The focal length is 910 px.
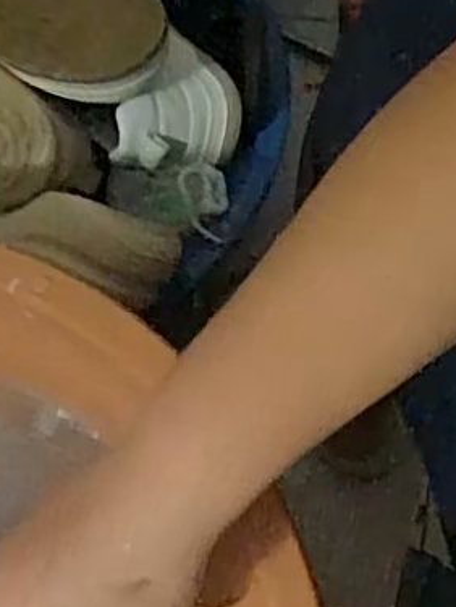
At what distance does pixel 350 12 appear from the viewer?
2.826ft

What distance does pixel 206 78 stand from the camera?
71.8cm

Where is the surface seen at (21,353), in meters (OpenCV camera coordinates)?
(-0.107, 0.027, 0.484)

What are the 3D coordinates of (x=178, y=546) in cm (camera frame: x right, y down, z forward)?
(-1.6, 8.0, 29.6)

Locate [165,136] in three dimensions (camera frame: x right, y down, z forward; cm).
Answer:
(-4.5, -12.2, 69.6)

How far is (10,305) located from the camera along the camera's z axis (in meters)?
0.459

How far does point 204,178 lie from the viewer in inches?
28.22

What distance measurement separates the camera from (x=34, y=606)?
29.7cm

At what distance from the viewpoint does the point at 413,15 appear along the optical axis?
85.2 cm

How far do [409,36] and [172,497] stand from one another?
68.6 cm

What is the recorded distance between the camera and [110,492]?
30.1cm

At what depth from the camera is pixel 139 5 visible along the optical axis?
66.6 cm

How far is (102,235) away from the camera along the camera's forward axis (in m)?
0.621
